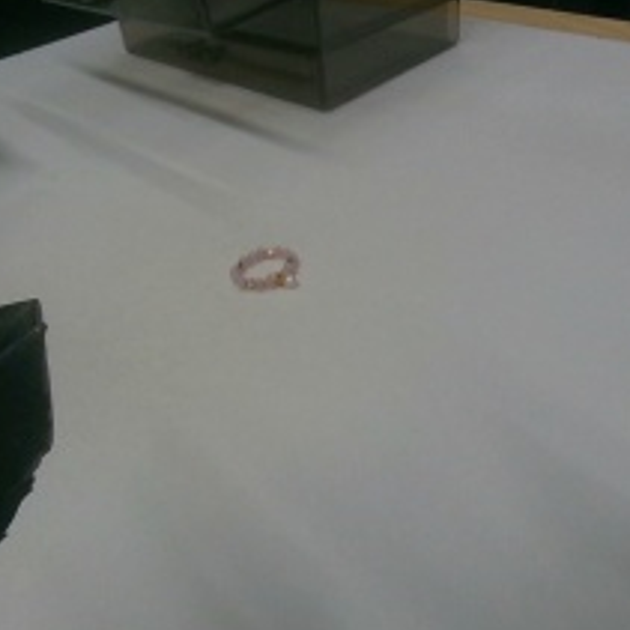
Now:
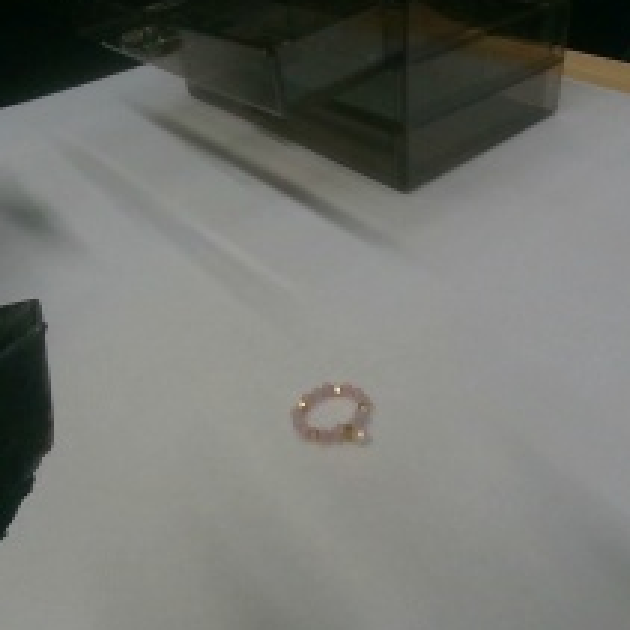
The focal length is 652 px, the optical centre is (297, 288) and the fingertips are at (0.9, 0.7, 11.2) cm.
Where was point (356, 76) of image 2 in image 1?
[274, 1]
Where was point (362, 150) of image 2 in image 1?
[285, 81]
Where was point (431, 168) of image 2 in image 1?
[347, 91]
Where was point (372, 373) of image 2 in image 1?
[300, 240]
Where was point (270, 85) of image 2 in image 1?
[194, 4]
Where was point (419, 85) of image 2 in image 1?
[330, 11]
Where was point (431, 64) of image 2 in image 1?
out of view
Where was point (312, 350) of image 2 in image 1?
[247, 229]
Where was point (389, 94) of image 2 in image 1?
[304, 21]
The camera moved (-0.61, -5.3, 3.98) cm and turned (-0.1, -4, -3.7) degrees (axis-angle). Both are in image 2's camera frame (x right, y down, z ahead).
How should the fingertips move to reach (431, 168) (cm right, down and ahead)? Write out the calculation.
Match in image 1: (347, 91)
Lens distortion: small
Corrected for the turn = (347, 91) rotated by (0.1, 4, 3.7) degrees = (406, 93)
Shift in y = 93 - 168 = -75 px
Pixels from centre = 93 - 288 = -195 px
Depth = (focal length * move down - pixels from centre * move ahead) / shift = (652 * (-5.3) - (-195) * 3.98) / (-75) = (-3455.6 - (-776.1)) / (-75) = -2679.5 / (-75) = 35.7 cm
Right of the camera = (x - centre x) * depth / focal length = (431 - 297) * 35.7 / 652 = 7.3 cm
Down from the camera = (y - centre y) * depth / focal length = (168 - 288) * 35.7 / 652 = -6.6 cm
Offset = (right, down, depth) - fingertips = (7.3, -6.6, 35.7) - (0.9, 0.7, 11.2) = (6.4, -7.3, 24.5) cm
Between the fingers? no
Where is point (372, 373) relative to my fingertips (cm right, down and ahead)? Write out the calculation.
Match in image 1: (300, 240)
Lens distortion: small
Corrected for the turn = (300, 240) rotated by (0.1, 4, 3.7) degrees = (349, 240)
Shift in y = 240 - 373 = -133 px
Pixels from centre = 240 - 288 = -48 px
Depth = (focal length * move down - pixels from centre * move ahead) / shift = (652 * (-5.3) - (-48) * 3.98) / (-133) = (-3455.6 - (-191.04)) / (-133) = -3264.56 / (-133) = 24.5 cm
Right of the camera = (x - centre x) * depth / focal length = (372 - 297) * 24.5 / 652 = 2.8 cm
Down from the camera = (y - centre y) * depth / focal length = (373 - 288) * 24.5 / 652 = 3.2 cm
Offset = (right, down, depth) - fingertips = (2.8, 3.2, 24.5) - (0.9, 0.7, 11.2) = (1.9, 2.5, 13.3) cm
Between the fingers? no
